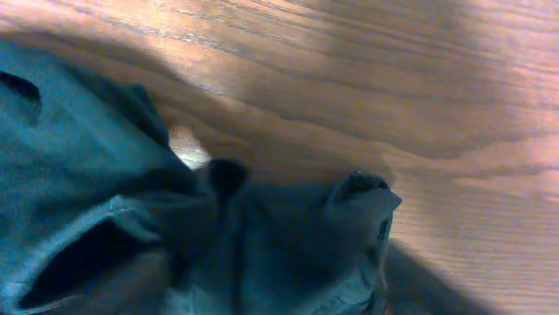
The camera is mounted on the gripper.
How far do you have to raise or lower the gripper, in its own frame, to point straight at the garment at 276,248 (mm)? down by 34
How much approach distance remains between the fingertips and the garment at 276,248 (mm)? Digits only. 43
